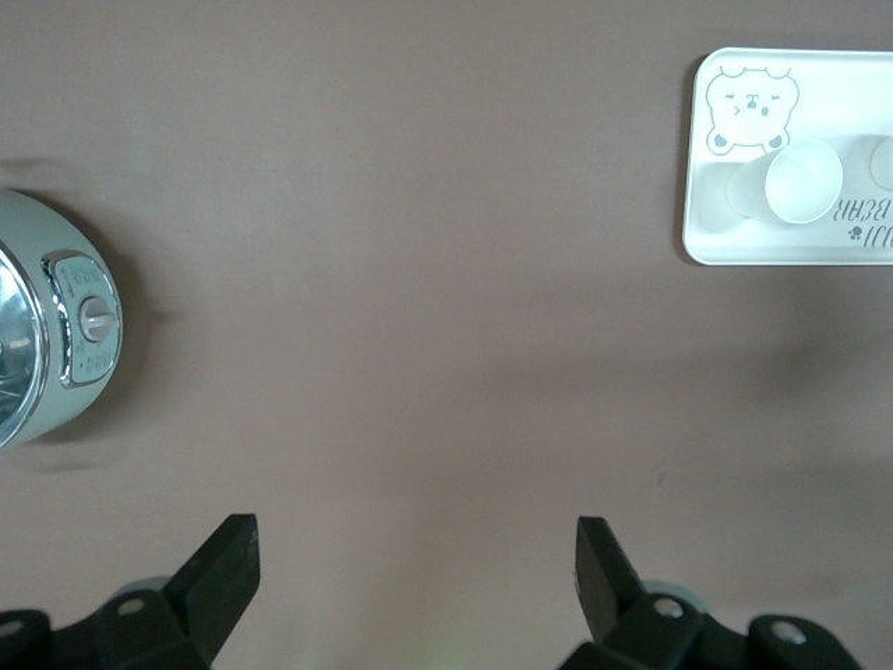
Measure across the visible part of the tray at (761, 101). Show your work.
Real span ≈ 22.3 cm
Edge pixels: (788, 50), (788, 264)
Apparent span = 264 - 50 = 214 px
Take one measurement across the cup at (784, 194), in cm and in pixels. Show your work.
Real span ≈ 7.5 cm
Edge pixels: (784, 148), (784, 222)
Apparent span = 222 - 148 = 74 px
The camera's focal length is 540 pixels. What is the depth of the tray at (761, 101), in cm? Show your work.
Depth = focal length × real span / apparent span = 540 × 22.3 / 214 = 56.3 cm
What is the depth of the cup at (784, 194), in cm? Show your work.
Depth = focal length × real span / apparent span = 540 × 7.5 / 74 = 54.7 cm
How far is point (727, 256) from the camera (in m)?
0.594
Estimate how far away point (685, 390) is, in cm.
62.6
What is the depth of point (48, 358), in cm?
43.8
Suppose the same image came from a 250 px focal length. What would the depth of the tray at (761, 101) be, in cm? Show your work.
Depth = focal length × real span / apparent span = 250 × 22.3 / 214 = 26.1 cm
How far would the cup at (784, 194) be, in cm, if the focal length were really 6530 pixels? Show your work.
Depth = focal length × real span / apparent span = 6530 × 7.5 / 74 = 661.8 cm
